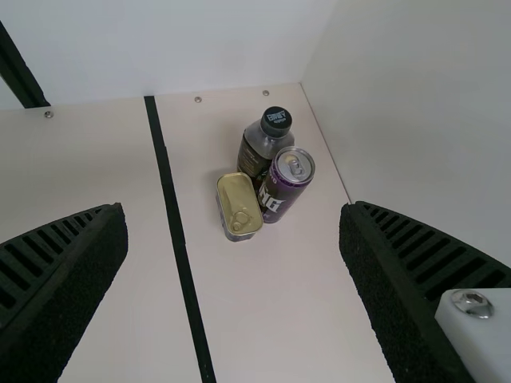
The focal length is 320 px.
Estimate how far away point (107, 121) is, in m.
0.546
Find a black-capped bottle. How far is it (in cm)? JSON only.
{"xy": [268, 135], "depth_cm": 42.0}
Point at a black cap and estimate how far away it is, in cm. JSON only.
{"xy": [275, 121], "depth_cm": 40.9}
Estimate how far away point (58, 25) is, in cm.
42.0
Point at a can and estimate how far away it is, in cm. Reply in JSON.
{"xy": [290, 175], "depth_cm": 39.8}
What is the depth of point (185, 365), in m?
0.415
